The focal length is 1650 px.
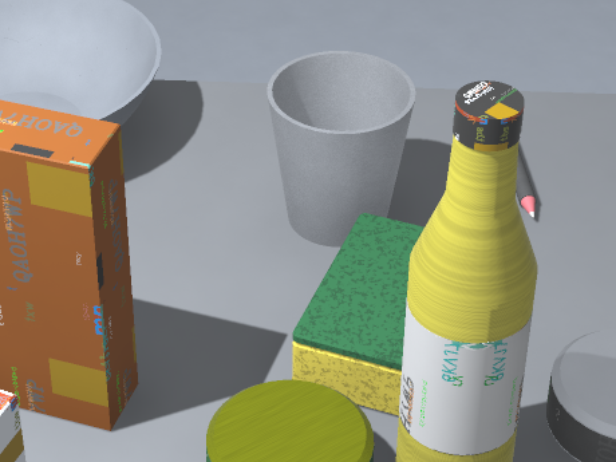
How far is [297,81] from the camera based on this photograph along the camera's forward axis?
1000 mm

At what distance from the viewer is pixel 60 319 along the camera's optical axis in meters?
0.839

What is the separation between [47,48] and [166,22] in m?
1.836

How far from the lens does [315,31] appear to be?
2.935m

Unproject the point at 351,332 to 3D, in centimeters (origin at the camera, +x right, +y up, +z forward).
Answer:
(2.3, -5.4, 88.5)

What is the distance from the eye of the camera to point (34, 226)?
80.5cm

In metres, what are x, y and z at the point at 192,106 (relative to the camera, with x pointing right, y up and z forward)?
(-0.079, 0.085, 1.120)

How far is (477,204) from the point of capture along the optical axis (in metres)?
0.737

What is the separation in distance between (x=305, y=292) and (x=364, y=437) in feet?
0.517

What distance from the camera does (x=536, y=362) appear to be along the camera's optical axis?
0.928 m

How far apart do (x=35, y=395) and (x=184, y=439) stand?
0.083 metres

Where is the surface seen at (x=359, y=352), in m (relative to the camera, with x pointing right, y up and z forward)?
(0.027, -0.064, 0.874)

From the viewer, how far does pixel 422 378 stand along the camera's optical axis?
0.797 meters

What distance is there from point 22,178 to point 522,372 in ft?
0.852

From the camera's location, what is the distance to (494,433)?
2.665 ft

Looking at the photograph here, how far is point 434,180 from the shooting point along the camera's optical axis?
1059mm
